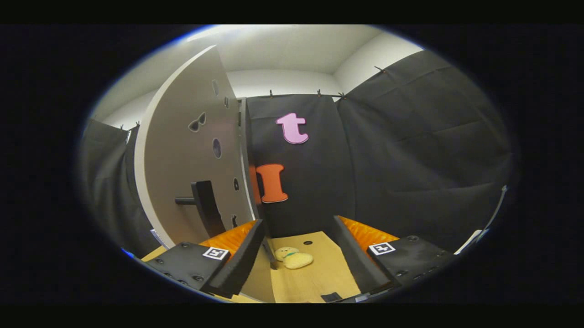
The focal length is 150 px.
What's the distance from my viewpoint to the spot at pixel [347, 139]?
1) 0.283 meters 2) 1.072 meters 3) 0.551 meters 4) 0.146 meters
2
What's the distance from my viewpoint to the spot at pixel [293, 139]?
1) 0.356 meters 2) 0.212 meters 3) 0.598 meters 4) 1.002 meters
4
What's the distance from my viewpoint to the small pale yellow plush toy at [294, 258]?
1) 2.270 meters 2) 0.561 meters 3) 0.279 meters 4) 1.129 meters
2
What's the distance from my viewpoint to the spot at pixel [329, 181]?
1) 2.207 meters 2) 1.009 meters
2
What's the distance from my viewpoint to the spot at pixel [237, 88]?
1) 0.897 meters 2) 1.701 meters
2
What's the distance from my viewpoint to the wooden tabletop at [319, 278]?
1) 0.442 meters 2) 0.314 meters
1
